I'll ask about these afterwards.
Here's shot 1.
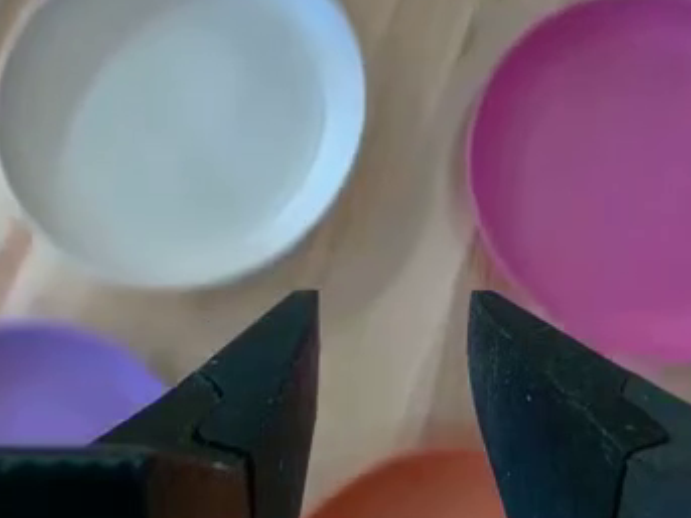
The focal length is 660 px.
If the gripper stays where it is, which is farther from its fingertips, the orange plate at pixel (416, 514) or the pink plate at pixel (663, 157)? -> the pink plate
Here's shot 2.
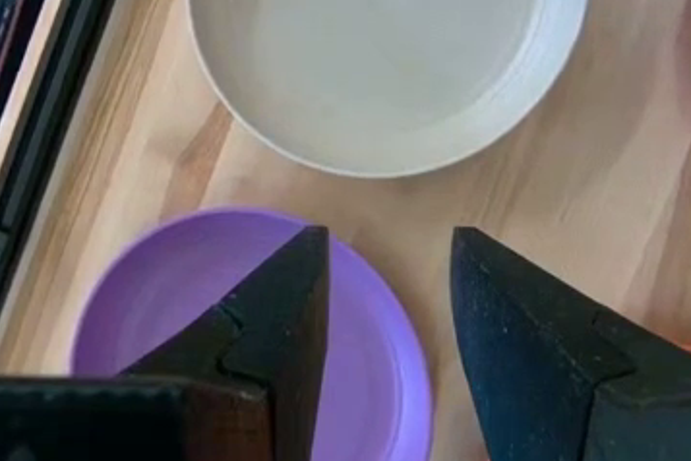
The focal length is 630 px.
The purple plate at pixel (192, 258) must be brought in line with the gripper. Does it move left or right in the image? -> right
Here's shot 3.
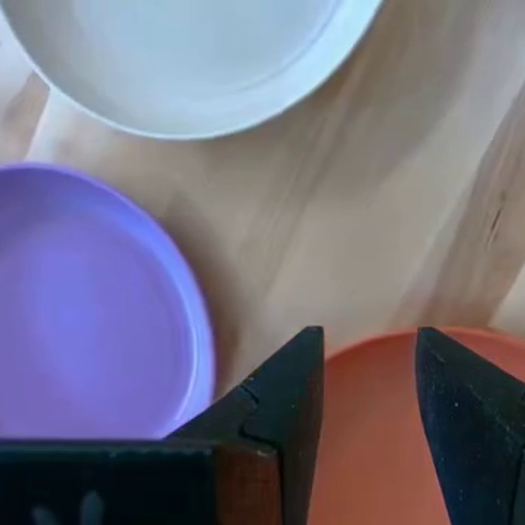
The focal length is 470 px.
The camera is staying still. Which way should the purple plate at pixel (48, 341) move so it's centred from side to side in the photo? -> right
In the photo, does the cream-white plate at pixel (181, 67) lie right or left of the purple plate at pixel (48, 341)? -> right
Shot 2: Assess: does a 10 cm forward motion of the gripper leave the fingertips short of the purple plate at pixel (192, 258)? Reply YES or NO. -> YES
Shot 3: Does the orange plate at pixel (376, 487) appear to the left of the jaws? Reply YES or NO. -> NO
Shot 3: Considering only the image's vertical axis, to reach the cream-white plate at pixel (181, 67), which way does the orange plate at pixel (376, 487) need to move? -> up
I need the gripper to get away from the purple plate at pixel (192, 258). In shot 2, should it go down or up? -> up
